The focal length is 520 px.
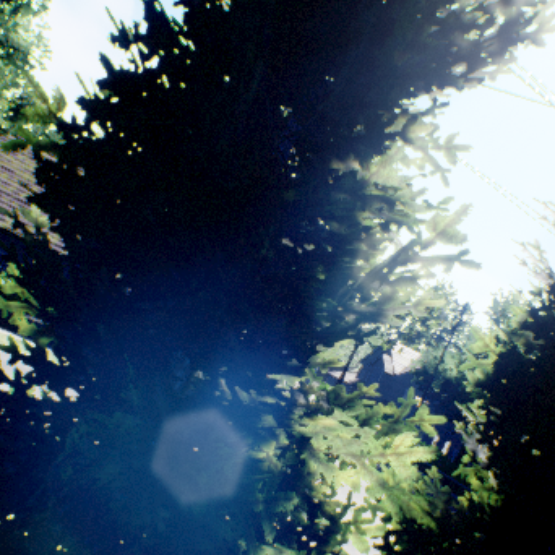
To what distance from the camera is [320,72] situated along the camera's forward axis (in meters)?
5.11

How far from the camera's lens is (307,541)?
4552 mm

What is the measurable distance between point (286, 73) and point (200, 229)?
2.27m

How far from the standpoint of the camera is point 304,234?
473 cm

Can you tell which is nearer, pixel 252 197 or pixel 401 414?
pixel 252 197

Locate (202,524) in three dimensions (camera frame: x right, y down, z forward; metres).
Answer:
(-0.52, 1.72, 3.43)

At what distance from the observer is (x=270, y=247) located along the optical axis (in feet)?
13.4

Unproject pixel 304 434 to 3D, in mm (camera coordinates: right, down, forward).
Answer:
(232, 1340, 4251)

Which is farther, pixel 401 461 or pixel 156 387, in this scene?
pixel 156 387

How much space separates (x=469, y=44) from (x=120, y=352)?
14.5ft

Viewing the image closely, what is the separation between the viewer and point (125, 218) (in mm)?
3945

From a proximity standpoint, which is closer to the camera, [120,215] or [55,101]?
[120,215]

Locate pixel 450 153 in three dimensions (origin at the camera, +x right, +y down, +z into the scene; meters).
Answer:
(1.66, -1.15, 5.06)

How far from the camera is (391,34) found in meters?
4.34

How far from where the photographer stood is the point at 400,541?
6.55m

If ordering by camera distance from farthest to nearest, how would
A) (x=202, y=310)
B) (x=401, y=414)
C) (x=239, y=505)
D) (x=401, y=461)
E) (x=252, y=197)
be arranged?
(x=401, y=414) > (x=252, y=197) > (x=202, y=310) > (x=401, y=461) > (x=239, y=505)

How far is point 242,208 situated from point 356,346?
2176 inches

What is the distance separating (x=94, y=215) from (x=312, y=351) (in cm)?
199

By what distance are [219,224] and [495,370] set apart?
4410 millimetres

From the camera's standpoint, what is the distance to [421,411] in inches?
190

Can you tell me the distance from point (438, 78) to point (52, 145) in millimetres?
3444

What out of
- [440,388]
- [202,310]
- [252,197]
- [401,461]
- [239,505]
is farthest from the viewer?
[440,388]

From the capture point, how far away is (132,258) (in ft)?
13.3
